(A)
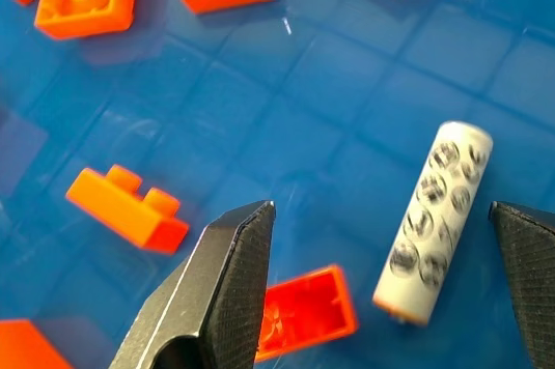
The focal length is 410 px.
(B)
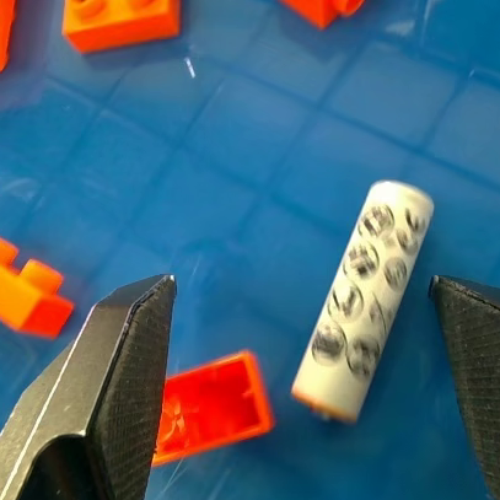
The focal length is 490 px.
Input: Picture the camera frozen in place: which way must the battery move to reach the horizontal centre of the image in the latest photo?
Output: left
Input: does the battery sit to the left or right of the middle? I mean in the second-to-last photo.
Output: right
